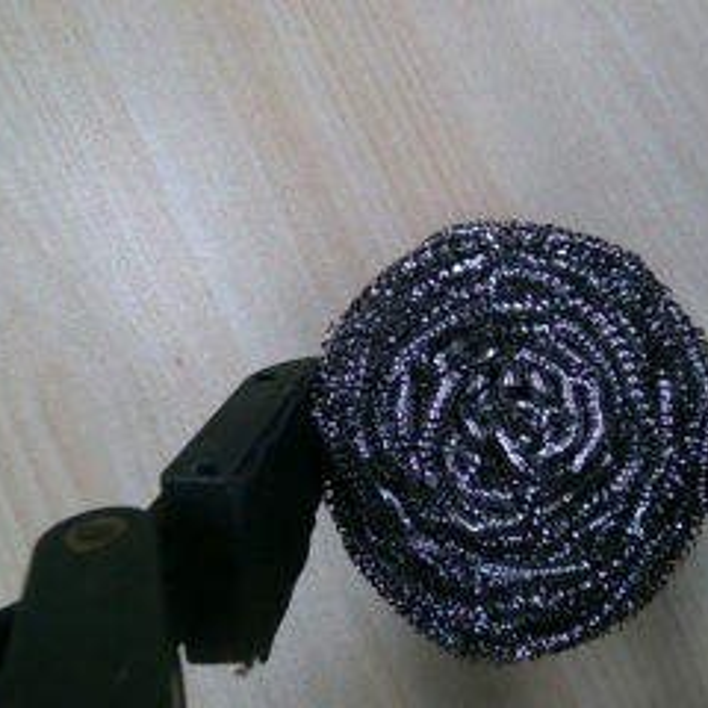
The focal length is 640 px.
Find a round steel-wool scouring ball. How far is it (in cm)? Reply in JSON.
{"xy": [517, 373], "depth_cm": 7.5}
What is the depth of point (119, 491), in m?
0.121
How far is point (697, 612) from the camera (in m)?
0.117
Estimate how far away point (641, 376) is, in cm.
7.6
